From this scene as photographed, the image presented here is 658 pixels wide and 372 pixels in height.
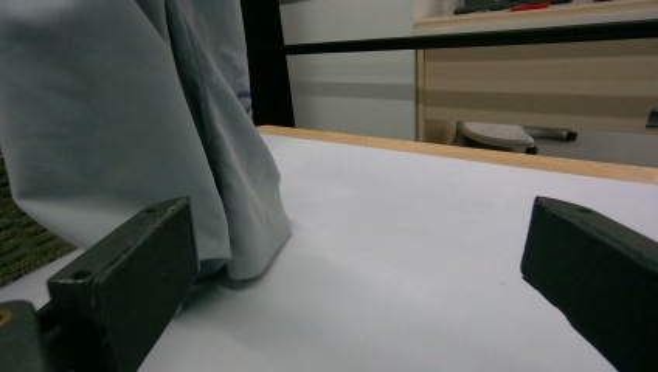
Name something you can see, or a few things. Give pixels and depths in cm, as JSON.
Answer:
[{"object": "garment", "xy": [117, 126], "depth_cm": 20.5}]

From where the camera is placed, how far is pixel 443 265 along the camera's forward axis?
11.32 inches

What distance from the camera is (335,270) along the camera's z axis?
0.300 m

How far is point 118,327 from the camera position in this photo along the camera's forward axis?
0.062 meters

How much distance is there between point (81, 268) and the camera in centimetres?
6.0

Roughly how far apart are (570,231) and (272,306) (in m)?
0.238

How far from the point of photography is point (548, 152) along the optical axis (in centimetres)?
165.0

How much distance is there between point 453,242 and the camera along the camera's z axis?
313 millimetres

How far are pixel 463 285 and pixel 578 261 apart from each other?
212 millimetres

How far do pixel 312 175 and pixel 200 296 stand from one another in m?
0.238

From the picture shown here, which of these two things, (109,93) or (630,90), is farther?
(630,90)

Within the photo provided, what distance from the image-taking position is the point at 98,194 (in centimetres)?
21.5

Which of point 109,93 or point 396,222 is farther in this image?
point 396,222

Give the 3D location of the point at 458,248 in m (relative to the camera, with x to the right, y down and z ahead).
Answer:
(0.118, 0.057, 0.305)

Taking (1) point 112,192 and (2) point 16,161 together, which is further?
(1) point 112,192

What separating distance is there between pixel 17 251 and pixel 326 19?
153.5 cm

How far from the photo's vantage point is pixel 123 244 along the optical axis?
0.068m

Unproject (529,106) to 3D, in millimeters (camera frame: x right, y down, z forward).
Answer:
(797, -316, 1326)
